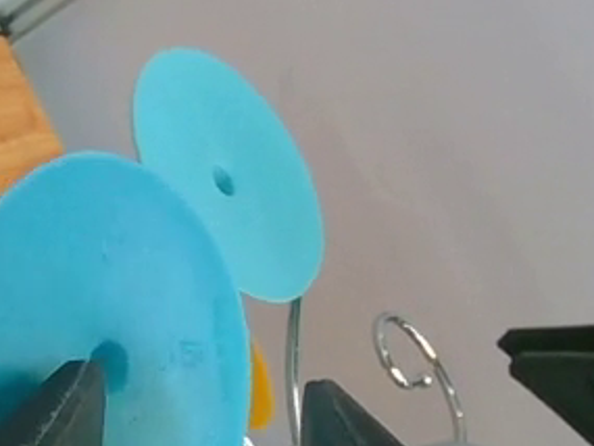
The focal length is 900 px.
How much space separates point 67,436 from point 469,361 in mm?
770

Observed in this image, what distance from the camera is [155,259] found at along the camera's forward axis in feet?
0.54

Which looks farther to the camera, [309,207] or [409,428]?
[409,428]

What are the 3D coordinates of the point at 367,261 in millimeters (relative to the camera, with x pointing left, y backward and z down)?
(-64, -857, 37)

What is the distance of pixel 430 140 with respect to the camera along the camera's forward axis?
820mm

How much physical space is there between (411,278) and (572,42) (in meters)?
0.24

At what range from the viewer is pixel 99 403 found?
13.9 centimetres

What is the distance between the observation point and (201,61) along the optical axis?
25.2 cm

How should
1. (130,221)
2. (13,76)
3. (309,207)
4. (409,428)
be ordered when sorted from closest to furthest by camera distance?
(130,221) → (309,207) → (13,76) → (409,428)

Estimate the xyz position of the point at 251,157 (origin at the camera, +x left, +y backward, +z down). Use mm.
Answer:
(14, -254, -18)

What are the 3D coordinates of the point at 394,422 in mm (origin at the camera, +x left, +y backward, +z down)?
(-93, -879, 194)

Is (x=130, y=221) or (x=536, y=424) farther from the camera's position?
(x=536, y=424)

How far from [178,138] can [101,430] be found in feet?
0.34

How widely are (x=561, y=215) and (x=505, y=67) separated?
13.6 centimetres

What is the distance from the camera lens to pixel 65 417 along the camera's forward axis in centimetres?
11.2

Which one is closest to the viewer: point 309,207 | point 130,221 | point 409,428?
point 130,221

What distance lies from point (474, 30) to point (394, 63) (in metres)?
0.07

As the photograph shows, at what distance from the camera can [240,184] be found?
0.24 meters

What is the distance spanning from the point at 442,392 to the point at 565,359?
0.41 meters

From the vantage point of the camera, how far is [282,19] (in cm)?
83.2

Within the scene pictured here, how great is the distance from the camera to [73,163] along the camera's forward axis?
15.3 cm

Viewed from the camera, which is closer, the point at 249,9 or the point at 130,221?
the point at 130,221

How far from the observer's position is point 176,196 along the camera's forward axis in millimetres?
170
